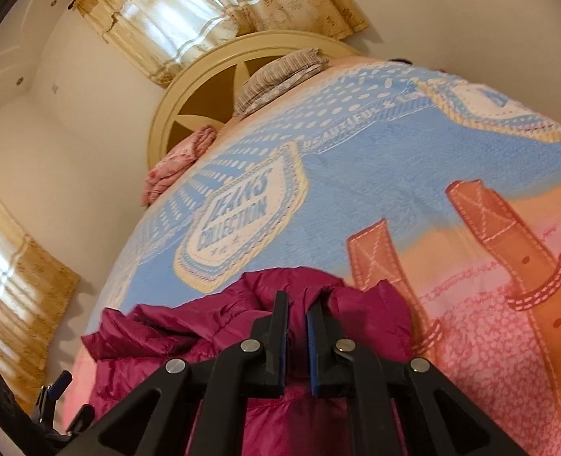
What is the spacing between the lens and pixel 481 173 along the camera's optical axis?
0.558 ft

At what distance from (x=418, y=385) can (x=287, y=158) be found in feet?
1.458

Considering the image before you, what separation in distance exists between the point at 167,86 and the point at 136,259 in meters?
1.359

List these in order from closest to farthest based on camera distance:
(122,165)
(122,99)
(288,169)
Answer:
(288,169), (122,99), (122,165)

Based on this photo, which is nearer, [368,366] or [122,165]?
[368,366]

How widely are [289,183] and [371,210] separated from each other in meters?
0.176

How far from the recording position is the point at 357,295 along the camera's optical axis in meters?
0.142

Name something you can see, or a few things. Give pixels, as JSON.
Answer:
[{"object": "jacket", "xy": [252, 306]}]

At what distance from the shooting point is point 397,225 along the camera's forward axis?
0.667 ft

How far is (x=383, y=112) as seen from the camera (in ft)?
1.185

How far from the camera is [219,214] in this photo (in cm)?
47.0

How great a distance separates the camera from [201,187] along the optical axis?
0.728 m

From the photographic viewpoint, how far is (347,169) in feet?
1.022

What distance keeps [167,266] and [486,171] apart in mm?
566

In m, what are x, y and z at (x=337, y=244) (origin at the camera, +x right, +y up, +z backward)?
(0.057, -0.017, -0.240)

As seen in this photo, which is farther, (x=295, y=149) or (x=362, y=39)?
(x=362, y=39)

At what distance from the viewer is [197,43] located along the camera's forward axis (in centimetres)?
122.0

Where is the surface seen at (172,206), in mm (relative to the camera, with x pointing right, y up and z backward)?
(-401, 82, -838)
